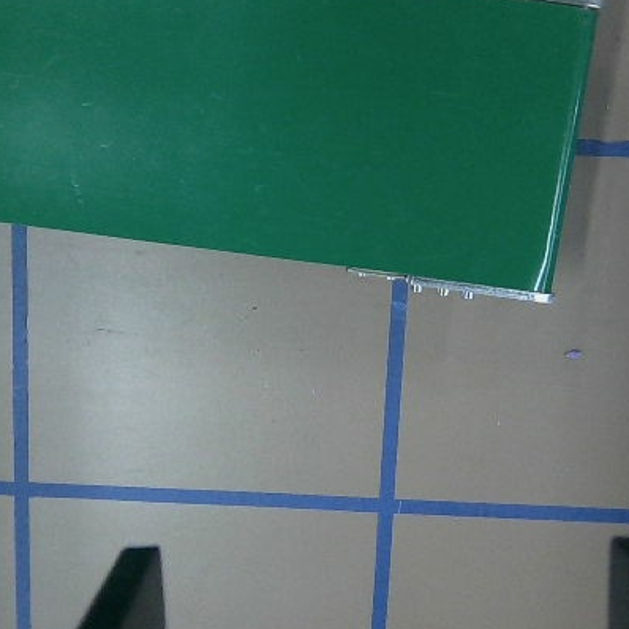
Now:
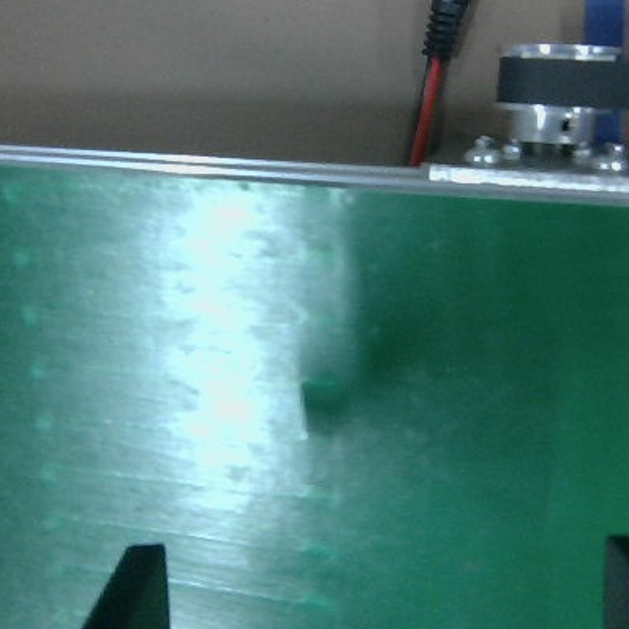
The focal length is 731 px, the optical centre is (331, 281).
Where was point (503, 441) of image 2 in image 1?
[379, 91]
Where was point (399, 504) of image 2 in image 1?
[333, 124]
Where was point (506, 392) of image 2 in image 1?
[381, 69]
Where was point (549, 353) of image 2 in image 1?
[398, 51]
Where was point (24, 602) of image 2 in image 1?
[128, 197]
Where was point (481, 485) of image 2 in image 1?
[369, 113]
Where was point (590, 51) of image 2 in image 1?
out of view
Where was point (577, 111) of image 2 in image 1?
out of view
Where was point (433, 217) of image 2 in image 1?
out of view
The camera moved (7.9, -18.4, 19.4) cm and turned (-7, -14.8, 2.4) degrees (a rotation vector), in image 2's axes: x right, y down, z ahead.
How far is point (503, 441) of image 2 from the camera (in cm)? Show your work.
In image 1: (379, 91)
Lens distortion: small
Without the rotation = (379, 91) rotated by (7, 14.8, -2.4) degrees = (572, -28)
Shift in y = -28 - 441 = -469 px
Pixels from centre = -28 - 281 = -309 px
Depth = (focal length · move down - pixels from centre · move ahead) / shift = (731 · (-18.4) - (-309) · 19.4) / (-469) = (-13450.4 - (-5994.6)) / (-469) = -7455.8 / (-469) = 15.9 cm
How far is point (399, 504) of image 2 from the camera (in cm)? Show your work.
In image 1: (333, 124)
Lens distortion: small
Without the rotation = (333, 124) rotated by (7, 14.8, -2.4) degrees = (521, 16)
Shift in y = 16 - 504 = -488 px
Pixels from centre = 16 - 281 = -265 px
Depth = (focal length · move down - pixels from centre · move ahead) / shift = (731 · (-18.4) - (-265) · 19.4) / (-488) = (-13450.4 - (-5141)) / (-488) = -8309.4 / (-488) = 17.0 cm
